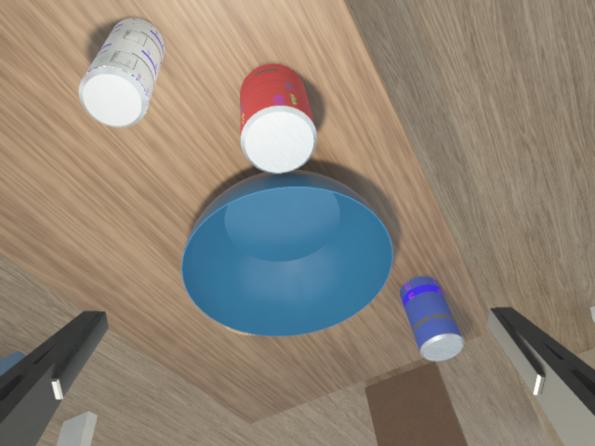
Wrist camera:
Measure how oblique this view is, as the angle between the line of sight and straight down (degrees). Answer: 41°
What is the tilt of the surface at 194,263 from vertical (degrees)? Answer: 21°
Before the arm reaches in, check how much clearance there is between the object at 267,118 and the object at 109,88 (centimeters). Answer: 8.6 cm
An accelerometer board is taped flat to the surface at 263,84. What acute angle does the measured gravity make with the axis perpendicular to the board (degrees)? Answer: 90°
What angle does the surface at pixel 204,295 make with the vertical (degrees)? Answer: 14°
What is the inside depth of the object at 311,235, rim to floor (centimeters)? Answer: 9.9 cm
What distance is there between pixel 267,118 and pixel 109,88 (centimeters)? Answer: 13.5 cm
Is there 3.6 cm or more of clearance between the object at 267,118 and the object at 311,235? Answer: no
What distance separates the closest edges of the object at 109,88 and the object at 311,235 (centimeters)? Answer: 12.9 cm
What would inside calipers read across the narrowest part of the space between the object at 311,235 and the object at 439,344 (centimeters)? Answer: 12.0 cm
